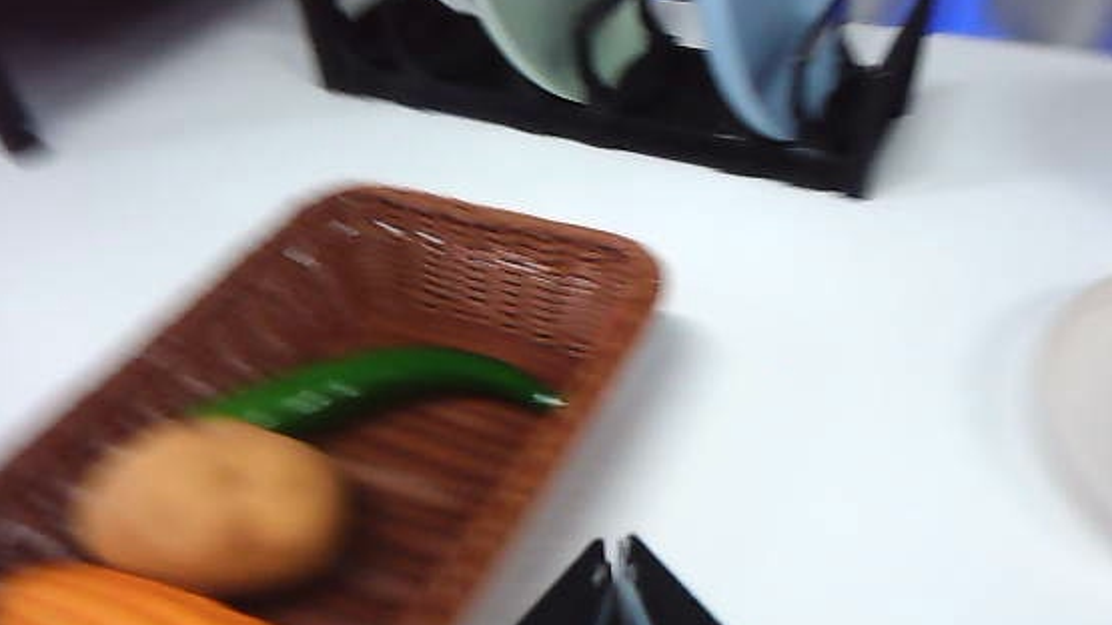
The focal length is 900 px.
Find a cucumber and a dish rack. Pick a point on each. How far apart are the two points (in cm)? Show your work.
Cucumber: pixel (371, 393), depth: about 39.7 cm
Dish rack: pixel (622, 91), depth: about 60.9 cm
Difference across the image: about 23.1 cm
Depth difference = 60.9 - 39.7 = 21.2 cm
Distance = sqrt(difference across the image^2 + depth difference^2) = sqrt(23.1^2 + 21.2^2) = 31.4 cm
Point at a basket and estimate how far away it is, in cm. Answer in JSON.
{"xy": [425, 475], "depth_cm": 39.4}
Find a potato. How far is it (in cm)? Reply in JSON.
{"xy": [211, 503], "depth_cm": 31.3}
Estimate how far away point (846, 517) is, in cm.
39.0
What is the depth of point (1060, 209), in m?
0.544
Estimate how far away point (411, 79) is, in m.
0.641
